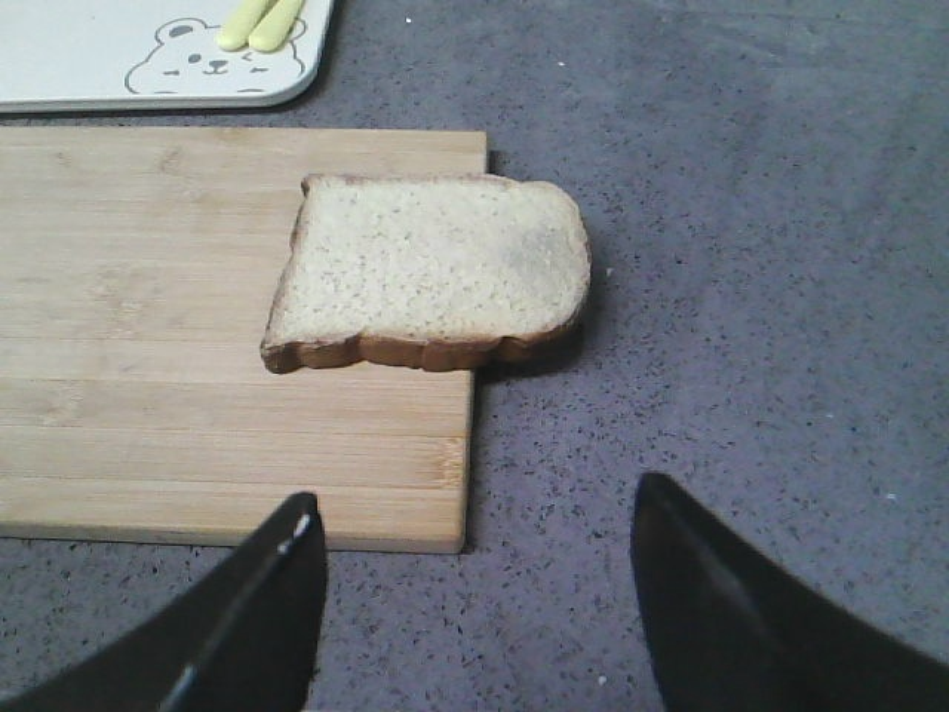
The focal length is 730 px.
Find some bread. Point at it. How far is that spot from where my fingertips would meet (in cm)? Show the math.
Where the fingertips would meet: pixel (488, 539), depth ~ 11.7 cm
Bread: pixel (460, 270), depth ~ 32.3 cm
Ahead = object depth - fingertip depth = 32.3 - 11.7 = 20.6 cm
Right of the fingertips ~ -0.7 cm
Down from the fingertips ~ -6.2 cm
Total distance = sqrt(ahead**2 + right**2 + down**2) = sqrt(20.6**2 + (-0.7)**2 + (-6.2)**2) = 21.5 cm
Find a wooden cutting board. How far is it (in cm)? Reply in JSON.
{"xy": [150, 429], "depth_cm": 29.7}
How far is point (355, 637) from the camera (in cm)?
26.1
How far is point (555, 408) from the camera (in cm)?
31.6
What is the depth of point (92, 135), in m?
0.417
